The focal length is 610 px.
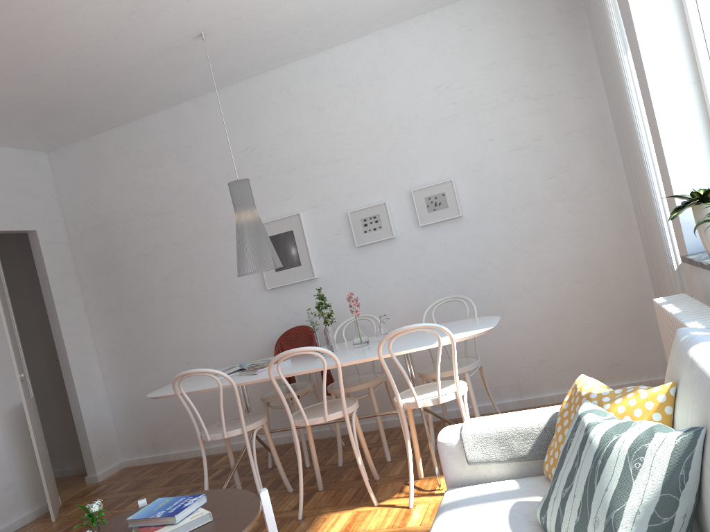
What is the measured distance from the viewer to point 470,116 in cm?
435

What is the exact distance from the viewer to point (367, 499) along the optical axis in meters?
3.38

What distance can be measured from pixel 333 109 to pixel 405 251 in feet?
3.97

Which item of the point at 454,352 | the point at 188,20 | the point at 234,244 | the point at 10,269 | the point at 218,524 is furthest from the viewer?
the point at 10,269

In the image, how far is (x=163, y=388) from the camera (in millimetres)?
4075

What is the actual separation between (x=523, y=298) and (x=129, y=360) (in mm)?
3405

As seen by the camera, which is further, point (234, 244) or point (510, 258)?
point (234, 244)

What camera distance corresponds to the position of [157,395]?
12.6ft

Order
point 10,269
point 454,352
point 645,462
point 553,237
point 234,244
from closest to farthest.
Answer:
point 645,462
point 454,352
point 553,237
point 234,244
point 10,269

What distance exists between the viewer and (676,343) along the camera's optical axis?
1792 mm

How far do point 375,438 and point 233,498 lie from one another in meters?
2.82

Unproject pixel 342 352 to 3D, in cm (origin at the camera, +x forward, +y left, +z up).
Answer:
(372, 7, -46)

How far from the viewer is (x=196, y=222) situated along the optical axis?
5.10m

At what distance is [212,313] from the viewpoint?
16.8ft

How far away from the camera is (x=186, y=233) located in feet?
16.8

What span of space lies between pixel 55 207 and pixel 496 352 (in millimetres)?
3989

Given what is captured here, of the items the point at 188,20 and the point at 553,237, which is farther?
the point at 553,237

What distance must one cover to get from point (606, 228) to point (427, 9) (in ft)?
6.44

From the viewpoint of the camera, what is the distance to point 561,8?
4.11m

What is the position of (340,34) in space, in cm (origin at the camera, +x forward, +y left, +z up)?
(440, 11, 174)

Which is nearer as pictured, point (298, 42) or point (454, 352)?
point (454, 352)

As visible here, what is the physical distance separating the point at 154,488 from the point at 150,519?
323 cm

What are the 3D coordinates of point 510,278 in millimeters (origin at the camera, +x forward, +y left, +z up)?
(4358, -1104, -15)
